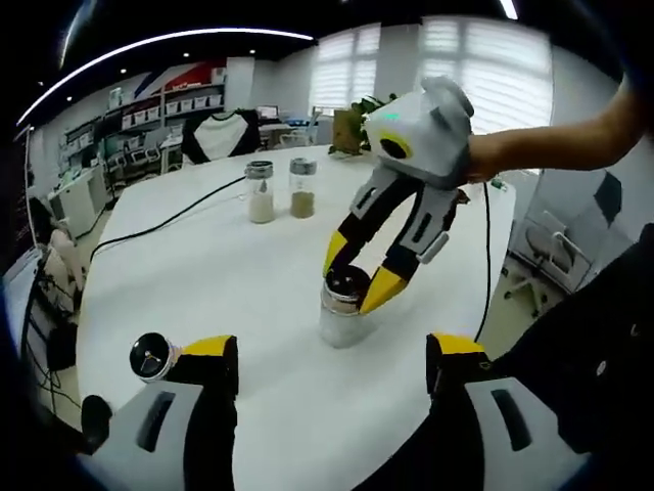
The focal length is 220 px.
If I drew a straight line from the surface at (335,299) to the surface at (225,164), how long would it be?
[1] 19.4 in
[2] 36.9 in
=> [2] 36.9 in
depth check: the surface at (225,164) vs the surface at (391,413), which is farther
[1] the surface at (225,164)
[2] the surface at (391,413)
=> [1] the surface at (225,164)
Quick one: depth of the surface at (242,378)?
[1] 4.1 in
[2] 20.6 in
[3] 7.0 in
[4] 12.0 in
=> [3] 7.0 in
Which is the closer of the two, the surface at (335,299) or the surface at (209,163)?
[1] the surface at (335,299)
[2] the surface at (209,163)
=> [1] the surface at (335,299)
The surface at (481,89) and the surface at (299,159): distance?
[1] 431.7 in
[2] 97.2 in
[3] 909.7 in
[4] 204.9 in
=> [2] 97.2 in
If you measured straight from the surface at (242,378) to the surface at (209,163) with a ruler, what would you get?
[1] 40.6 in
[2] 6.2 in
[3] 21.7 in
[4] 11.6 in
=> [1] 40.6 in
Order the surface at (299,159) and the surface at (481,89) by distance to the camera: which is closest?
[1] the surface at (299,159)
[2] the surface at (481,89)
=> [1] the surface at (299,159)
